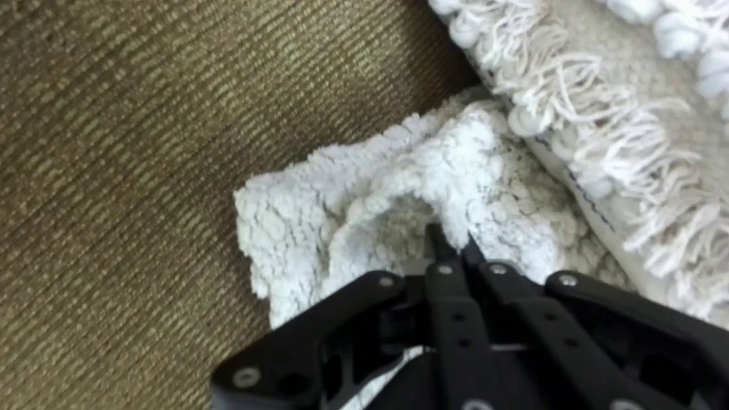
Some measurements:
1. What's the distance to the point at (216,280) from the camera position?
approximately 0.175m
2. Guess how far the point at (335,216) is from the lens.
approximately 0.165m
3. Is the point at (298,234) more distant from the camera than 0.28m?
no
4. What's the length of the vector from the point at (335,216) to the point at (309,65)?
approximately 0.070m
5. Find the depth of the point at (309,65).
approximately 0.185m
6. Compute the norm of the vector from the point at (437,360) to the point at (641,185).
approximately 0.127m
